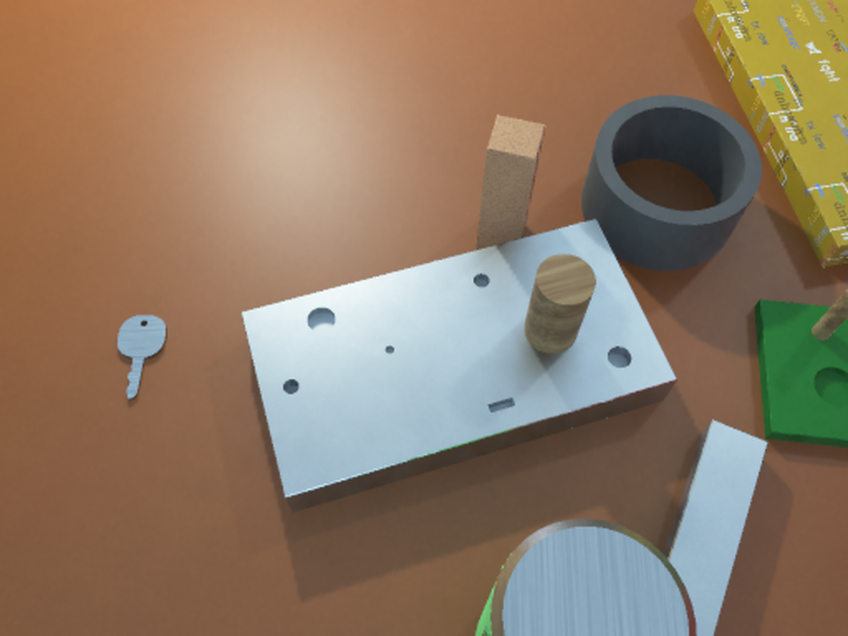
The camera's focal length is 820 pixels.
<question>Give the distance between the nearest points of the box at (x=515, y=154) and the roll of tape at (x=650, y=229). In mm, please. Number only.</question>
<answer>37</answer>
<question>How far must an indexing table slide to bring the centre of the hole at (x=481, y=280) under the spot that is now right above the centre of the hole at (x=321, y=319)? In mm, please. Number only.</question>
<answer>91</answer>
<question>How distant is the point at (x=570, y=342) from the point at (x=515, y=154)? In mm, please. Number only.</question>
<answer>100</answer>
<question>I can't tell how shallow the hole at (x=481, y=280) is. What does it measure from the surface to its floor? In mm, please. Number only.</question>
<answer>6</answer>
